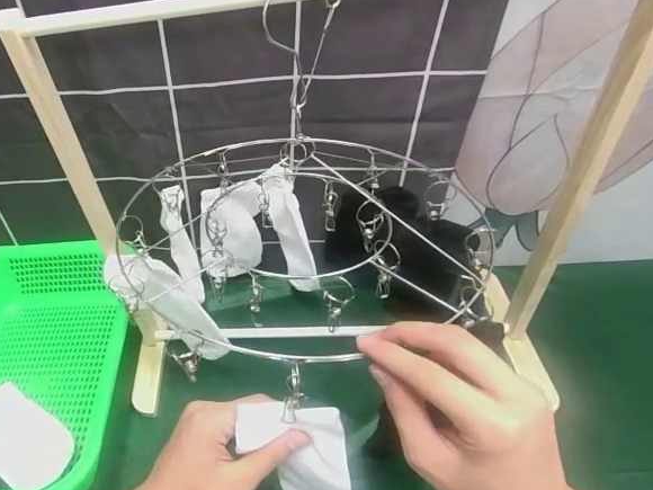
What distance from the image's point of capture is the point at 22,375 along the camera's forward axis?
622mm

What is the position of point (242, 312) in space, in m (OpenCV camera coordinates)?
(-0.110, 0.101, 0.702)

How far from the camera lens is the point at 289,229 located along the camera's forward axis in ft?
2.090

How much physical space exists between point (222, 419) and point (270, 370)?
277mm

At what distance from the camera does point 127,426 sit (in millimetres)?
548

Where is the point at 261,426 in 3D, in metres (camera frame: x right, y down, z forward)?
(-0.046, 0.145, 0.380)

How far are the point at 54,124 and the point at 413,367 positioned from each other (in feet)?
1.066

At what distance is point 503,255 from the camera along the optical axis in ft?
2.390

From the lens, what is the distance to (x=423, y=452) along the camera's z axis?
1.078ft

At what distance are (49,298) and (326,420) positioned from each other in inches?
19.83

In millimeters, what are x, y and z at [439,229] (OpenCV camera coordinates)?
(111, -18, 579)

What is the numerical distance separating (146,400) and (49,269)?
27.5 cm

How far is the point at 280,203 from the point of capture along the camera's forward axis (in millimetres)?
610

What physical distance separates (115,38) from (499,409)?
45.0 cm

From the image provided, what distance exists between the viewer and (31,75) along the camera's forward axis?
344 millimetres

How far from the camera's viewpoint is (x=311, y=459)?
400mm

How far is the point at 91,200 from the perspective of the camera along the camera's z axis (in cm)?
44.6
